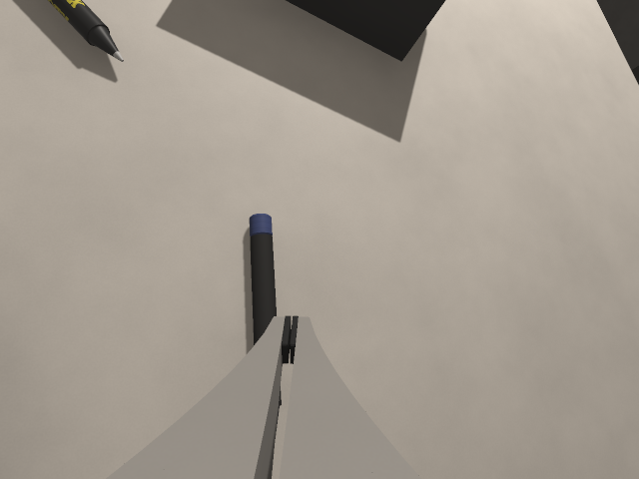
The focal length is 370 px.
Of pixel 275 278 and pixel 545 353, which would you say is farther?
pixel 545 353

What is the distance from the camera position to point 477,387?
0.222 m

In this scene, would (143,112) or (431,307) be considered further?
(431,307)

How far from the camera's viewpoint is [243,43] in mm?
239

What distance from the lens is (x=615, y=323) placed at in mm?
271

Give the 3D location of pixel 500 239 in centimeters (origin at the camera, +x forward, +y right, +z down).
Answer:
(26.0, 12.6, 0.0)

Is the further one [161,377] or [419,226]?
[419,226]

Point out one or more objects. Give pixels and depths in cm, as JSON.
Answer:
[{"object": "marker", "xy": [263, 276], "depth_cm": 18.8}]

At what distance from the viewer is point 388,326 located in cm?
21.5

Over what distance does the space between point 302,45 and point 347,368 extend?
0.686ft

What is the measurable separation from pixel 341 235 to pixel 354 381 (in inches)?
3.22

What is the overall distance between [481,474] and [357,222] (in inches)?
6.18

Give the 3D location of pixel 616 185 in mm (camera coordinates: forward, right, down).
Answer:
(317, 251, -46)

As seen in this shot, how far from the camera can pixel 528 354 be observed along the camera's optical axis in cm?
24.0

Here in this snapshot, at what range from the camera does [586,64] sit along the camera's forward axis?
35.4 cm

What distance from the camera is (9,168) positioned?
17.7 cm

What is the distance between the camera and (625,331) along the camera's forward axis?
0.272 meters

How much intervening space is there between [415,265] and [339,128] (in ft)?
0.331
